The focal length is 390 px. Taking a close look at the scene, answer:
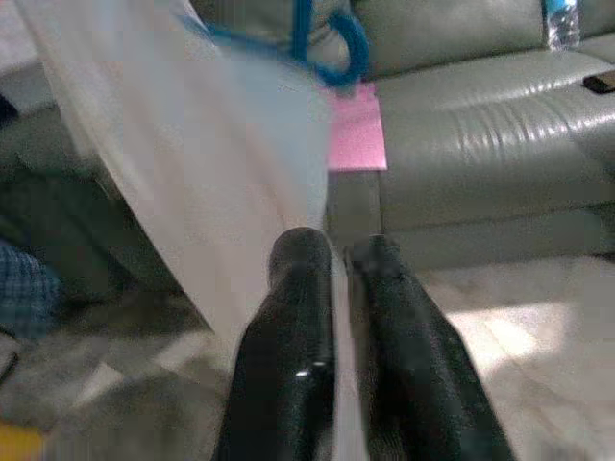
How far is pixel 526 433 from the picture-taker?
0.68 metres

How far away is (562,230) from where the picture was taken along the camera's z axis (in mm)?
816

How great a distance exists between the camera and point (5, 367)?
99.0 cm

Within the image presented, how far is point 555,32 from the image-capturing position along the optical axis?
0.94m

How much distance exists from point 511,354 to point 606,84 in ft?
1.82

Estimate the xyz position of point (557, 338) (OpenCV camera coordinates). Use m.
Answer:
(0.517, 0.224, 0.791)

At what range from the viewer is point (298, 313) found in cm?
6.4

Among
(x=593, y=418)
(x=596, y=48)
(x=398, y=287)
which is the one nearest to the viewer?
(x=398, y=287)

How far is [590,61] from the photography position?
820mm

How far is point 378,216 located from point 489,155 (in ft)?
0.77

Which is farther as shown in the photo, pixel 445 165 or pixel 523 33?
pixel 523 33

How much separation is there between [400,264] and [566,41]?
1.15m

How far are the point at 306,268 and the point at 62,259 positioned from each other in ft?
3.42

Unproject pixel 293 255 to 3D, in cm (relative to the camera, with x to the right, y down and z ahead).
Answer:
(-0.3, 0.6, 8.4)

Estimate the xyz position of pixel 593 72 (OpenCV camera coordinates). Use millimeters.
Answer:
(587, -325, 785)

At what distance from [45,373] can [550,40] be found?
4.951 ft

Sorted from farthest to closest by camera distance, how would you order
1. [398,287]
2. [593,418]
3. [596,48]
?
[596,48], [593,418], [398,287]

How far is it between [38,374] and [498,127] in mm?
1199

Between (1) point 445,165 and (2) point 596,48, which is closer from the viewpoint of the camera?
(1) point 445,165

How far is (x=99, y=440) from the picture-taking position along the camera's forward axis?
2.670ft

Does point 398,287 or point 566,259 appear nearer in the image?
point 398,287

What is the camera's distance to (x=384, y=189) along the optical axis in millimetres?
725

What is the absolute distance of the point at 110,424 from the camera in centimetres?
83.3
